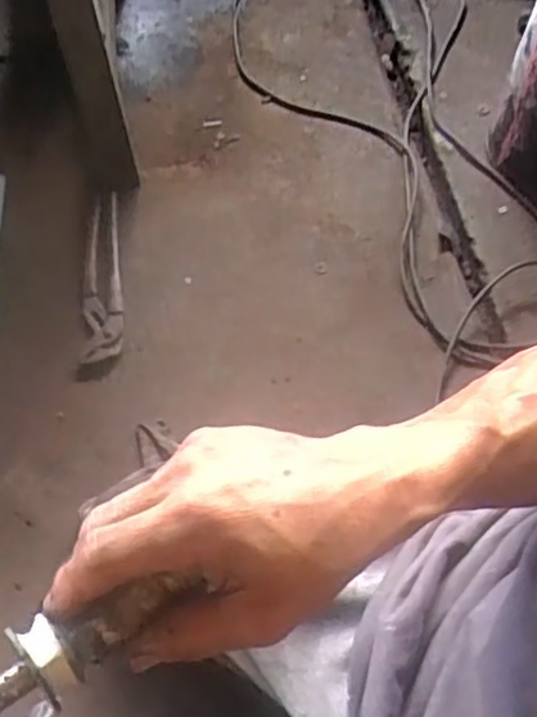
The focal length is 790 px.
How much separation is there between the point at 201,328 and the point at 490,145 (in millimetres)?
436

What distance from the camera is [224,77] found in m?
1.090

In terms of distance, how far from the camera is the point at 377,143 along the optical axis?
1044 millimetres

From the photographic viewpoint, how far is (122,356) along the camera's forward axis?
875 mm

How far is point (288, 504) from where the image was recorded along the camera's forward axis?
284 mm

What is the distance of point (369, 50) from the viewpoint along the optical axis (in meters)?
1.148

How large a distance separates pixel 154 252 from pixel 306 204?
0.200 metres

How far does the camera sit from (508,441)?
0.355 metres

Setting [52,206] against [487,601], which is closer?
[487,601]

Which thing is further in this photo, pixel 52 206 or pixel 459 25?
pixel 459 25

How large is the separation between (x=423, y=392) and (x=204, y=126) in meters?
0.459

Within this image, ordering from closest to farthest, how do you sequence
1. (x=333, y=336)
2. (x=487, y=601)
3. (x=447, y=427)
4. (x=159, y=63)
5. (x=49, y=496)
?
(x=447, y=427) → (x=487, y=601) → (x=49, y=496) → (x=333, y=336) → (x=159, y=63)

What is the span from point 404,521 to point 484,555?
0.188 meters

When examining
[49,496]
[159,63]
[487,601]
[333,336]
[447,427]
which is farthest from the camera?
[159,63]

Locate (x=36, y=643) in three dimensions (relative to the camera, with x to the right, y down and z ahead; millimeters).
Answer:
(-86, 106, 288)

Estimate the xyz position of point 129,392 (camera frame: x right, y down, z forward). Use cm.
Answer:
(-15.1, 3.7, 85.6)

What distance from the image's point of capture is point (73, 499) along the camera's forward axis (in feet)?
2.613

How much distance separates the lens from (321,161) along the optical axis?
102.6cm

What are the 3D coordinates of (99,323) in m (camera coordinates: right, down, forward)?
(-0.191, -0.039, 0.893)

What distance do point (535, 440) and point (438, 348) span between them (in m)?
0.540

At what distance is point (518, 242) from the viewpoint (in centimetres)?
96.7

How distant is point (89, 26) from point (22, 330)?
0.320m

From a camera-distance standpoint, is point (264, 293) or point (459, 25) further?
point (459, 25)
